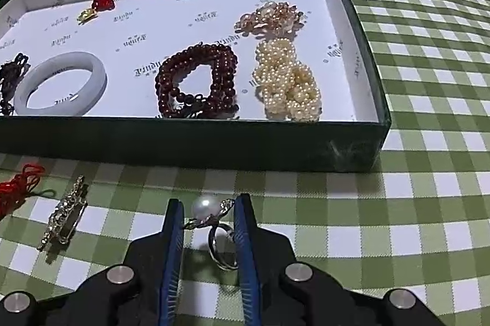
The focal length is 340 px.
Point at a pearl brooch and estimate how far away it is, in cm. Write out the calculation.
Pixel: (286, 82)
Endpoints: (259, 92), (311, 72)
Size in pixels = sqrt((311 - 259)**2 + (92 - 72)**2) = 56 px
Real size ~ 3.2 cm
Distance from the camera = focal length * real size / size in pixels = 340 * 3.2 / 56 = 19.4 cm
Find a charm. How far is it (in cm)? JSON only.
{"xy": [64, 220], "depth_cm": 14.8}
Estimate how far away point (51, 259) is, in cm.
14.1
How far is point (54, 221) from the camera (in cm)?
14.5
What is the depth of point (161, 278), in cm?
7.8
